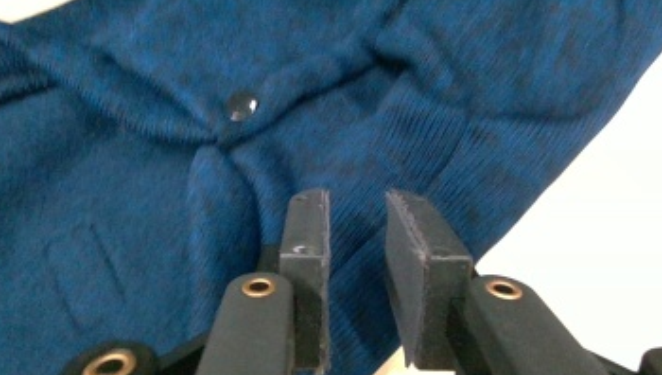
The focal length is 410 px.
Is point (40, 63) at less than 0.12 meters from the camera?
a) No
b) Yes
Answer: a
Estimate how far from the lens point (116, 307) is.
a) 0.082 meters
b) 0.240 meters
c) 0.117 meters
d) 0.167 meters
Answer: c
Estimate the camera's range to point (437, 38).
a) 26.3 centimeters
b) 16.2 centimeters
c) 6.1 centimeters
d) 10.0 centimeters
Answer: b
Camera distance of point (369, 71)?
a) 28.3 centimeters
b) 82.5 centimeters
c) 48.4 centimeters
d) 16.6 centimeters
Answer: d
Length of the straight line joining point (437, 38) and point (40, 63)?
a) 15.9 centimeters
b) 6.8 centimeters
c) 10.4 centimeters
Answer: a
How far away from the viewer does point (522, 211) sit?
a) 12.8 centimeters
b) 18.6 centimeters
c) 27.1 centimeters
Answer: a
